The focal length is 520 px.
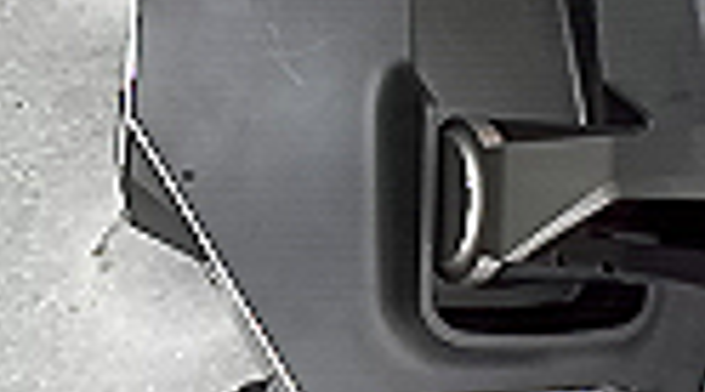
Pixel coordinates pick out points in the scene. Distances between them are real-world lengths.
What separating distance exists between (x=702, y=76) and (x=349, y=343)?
0.440 metres

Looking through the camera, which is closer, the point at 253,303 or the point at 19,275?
the point at 253,303

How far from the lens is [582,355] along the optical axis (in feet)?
1.496

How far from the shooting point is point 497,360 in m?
0.430

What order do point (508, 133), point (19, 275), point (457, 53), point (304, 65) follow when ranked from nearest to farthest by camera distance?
point (508, 133) < point (304, 65) < point (457, 53) < point (19, 275)

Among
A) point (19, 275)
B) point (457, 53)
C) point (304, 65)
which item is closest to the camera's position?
point (304, 65)

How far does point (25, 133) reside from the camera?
2.143 feet

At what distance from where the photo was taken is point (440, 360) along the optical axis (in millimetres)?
417

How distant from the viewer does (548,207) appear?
1.041ft

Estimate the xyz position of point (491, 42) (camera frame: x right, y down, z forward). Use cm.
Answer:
(13.7, -15.2, 50.2)

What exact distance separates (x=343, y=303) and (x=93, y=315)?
0.437m

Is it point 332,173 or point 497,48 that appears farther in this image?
point 497,48

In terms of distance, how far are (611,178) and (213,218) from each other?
271 millimetres

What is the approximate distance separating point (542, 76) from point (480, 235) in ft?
0.778

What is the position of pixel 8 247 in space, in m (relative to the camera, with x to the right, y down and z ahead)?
(-0.435, 0.064, 0.655)

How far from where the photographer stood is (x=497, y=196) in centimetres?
34.8

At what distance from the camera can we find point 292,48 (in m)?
0.420

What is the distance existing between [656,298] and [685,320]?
7.3 cm

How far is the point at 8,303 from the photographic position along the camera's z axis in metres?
0.658

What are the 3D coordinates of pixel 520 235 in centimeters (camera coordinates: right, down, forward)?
(10.8, 2.5, 33.3)

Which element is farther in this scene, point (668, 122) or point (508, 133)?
point (668, 122)

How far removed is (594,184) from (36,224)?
656mm

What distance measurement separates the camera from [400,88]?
1.377ft
